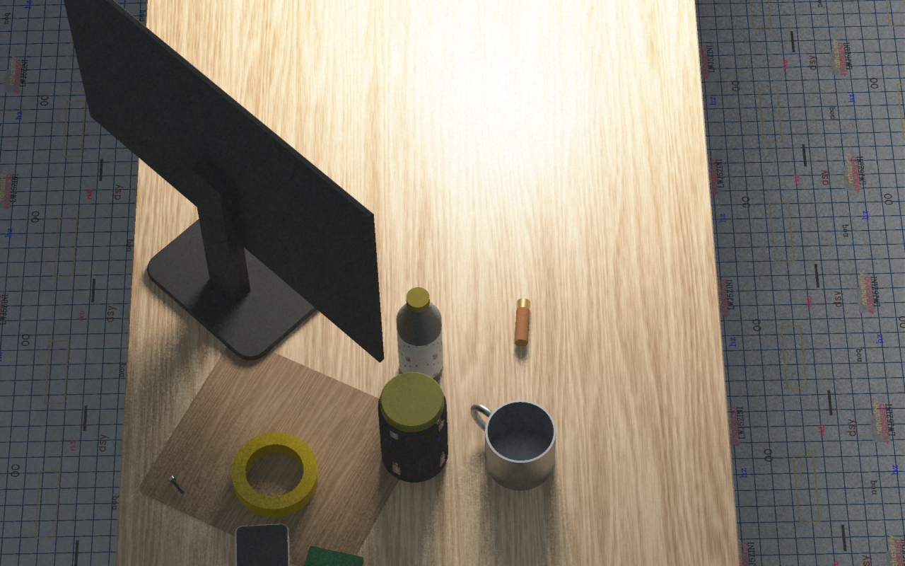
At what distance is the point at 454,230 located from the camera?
361.8 cm

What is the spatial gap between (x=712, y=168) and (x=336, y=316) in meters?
1.394

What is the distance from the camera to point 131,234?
455.7cm

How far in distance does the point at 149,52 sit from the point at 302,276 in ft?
1.166

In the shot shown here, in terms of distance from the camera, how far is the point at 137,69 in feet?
10.912

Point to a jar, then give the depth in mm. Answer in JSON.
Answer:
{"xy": [413, 427], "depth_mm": 3288}

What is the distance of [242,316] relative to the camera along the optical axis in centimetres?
353.9

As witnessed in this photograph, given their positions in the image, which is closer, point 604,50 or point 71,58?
point 604,50

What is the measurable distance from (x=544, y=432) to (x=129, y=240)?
52.67 inches

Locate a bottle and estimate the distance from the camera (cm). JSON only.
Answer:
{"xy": [420, 335], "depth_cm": 338.0}

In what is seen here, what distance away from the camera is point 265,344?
3516 mm

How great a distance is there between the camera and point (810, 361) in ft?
14.461

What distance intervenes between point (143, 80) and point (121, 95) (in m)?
0.108

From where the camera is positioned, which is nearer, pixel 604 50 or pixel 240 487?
pixel 240 487

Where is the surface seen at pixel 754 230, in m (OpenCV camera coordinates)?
(0.523, -0.091, 4.545)

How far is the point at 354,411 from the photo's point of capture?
3.472 metres

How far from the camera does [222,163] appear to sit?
3.322 metres

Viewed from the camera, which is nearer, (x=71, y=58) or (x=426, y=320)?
(x=426, y=320)

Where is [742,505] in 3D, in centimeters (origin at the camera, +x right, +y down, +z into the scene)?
(47.3, 36.2, 427.0)
